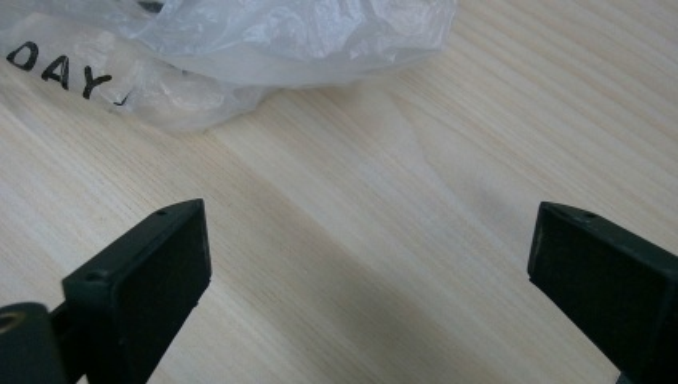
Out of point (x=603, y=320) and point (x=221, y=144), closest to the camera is point (x=603, y=320).
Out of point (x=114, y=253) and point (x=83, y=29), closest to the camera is point (x=114, y=253).
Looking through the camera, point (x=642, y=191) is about 6.2 inches away.
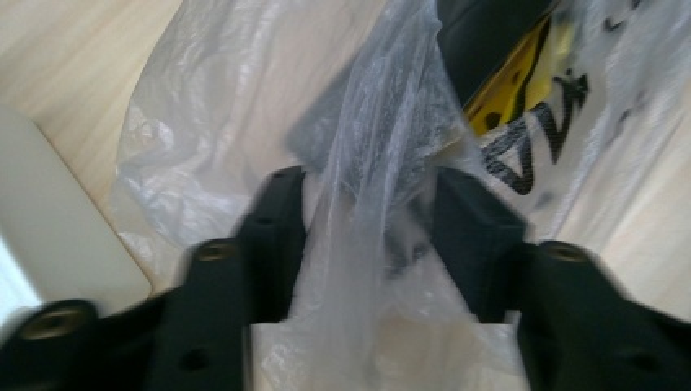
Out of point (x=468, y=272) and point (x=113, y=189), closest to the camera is point (x=468, y=272).
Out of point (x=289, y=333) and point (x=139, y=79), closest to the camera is point (x=289, y=333).
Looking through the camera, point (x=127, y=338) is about 2.6 inches away.
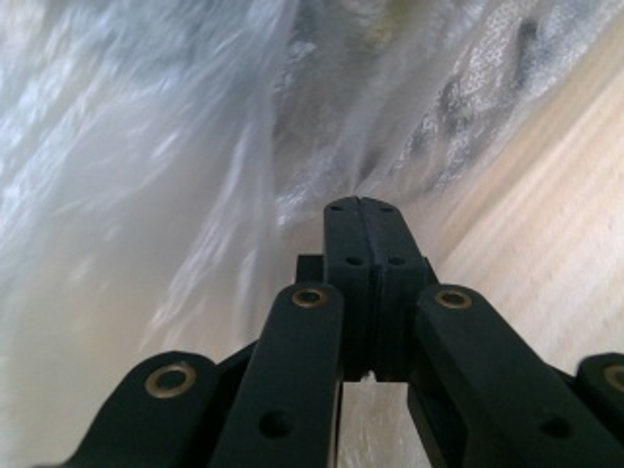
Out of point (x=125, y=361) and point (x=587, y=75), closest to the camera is point (x=587, y=75).
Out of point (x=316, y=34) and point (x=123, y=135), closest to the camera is point (x=316, y=34).
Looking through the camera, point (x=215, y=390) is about 2.4 inches away.
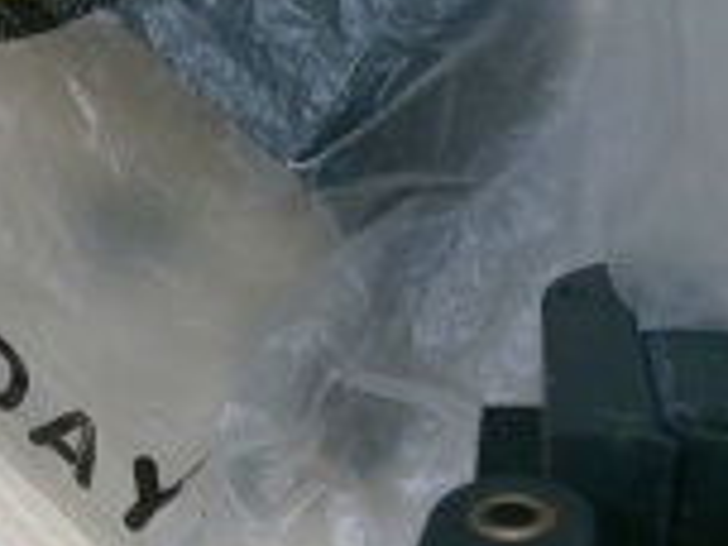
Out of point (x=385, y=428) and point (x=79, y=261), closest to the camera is point (x=385, y=428).
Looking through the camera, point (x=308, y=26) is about 6.3 inches away.
